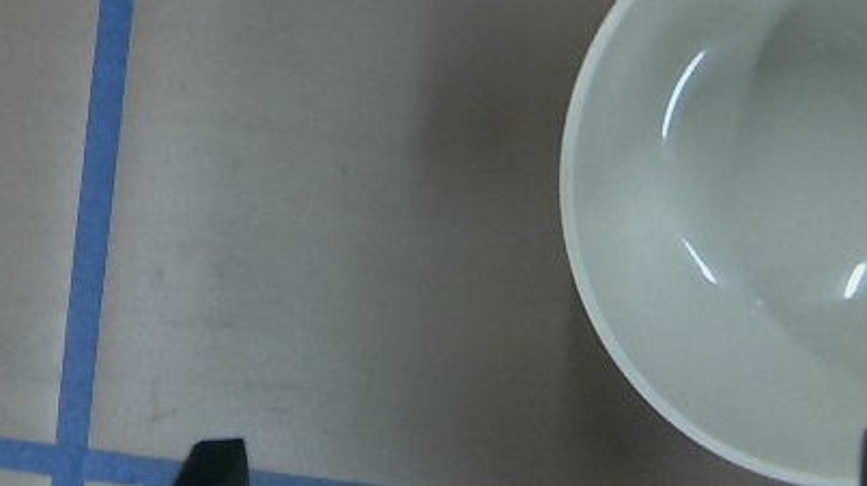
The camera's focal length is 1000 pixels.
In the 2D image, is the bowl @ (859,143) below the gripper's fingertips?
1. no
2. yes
1. no
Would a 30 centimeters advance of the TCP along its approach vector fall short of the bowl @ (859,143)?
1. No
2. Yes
1. No
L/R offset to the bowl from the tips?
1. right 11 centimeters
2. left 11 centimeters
1. right 11 centimeters
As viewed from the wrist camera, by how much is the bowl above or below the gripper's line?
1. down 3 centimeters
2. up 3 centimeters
2. up 3 centimeters
